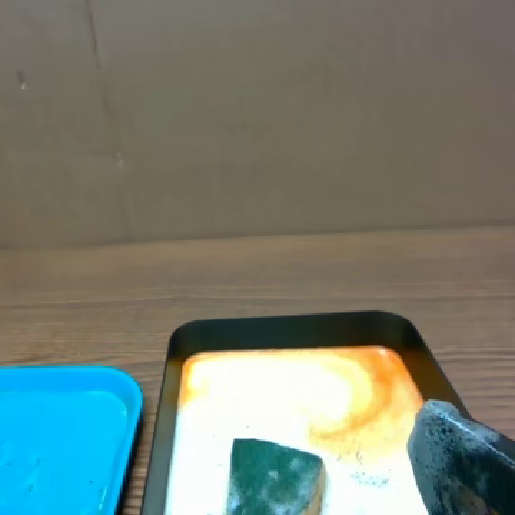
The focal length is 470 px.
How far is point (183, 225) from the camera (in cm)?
63.0
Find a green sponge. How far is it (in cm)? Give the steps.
Location: (275, 472)
Edge pixels: (231, 477), (324, 477)
Apparent span = 324 − 231 = 93 px
Real span ≈ 5.1 cm
Depth = focal length × real span / apparent span = 470 × 5.1 / 93 = 25.8 cm
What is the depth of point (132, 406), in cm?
34.4
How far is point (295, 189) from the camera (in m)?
0.59
